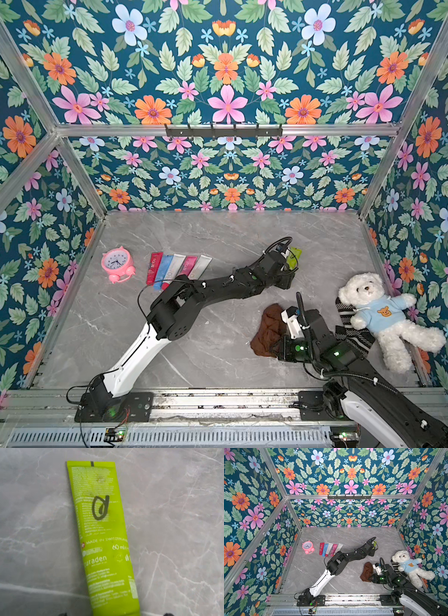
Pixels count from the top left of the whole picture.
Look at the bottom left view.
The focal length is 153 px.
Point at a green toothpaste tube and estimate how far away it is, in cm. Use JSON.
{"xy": [105, 539], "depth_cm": 10.1}
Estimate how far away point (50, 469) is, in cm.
13.2
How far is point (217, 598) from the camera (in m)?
0.134
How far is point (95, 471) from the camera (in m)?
0.131
